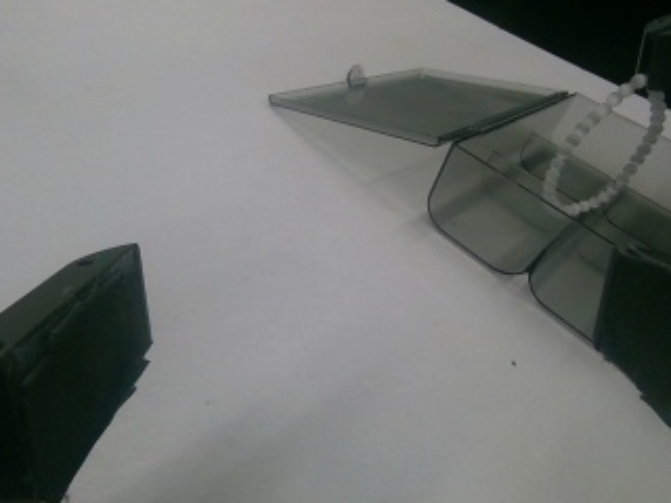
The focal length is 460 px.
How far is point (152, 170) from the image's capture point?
0.211 m

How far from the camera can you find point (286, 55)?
0.360 m

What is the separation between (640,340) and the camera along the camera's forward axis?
0.073 meters

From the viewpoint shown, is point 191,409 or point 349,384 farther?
point 349,384

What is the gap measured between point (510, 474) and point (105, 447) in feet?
0.405

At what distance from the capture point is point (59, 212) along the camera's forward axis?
0.177 meters

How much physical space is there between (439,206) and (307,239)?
0.072m

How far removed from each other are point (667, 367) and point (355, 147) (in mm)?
231

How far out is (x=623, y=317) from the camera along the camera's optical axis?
0.075m

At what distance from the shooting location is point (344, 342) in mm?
169

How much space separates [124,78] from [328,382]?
0.732 feet

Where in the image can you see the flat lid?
(414,101)

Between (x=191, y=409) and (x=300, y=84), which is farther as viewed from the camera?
(x=300, y=84)

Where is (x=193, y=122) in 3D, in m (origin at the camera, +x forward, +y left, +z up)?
(0.252, 0.079, 0.072)

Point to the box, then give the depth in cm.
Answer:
(550, 210), 19.4 cm

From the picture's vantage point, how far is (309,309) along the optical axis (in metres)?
0.176

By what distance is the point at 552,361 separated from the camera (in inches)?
7.50

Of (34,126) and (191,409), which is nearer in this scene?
(191,409)

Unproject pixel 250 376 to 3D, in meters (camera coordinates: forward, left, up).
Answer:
(0.147, 0.028, -0.041)
